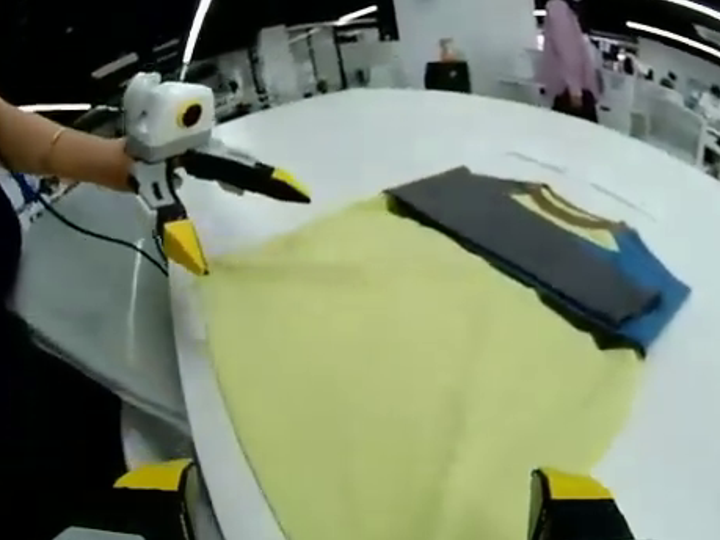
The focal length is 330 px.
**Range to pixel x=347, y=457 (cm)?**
15.8 centimeters from the camera.

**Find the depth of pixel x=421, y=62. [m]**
About 2.788 meters.

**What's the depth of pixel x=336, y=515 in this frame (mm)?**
131 millimeters, roughly.

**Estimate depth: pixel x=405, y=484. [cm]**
Roughly 14.1 centimeters.

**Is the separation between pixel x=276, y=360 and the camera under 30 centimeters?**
yes

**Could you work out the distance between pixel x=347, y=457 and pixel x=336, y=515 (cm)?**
It's about 3.4 centimeters.

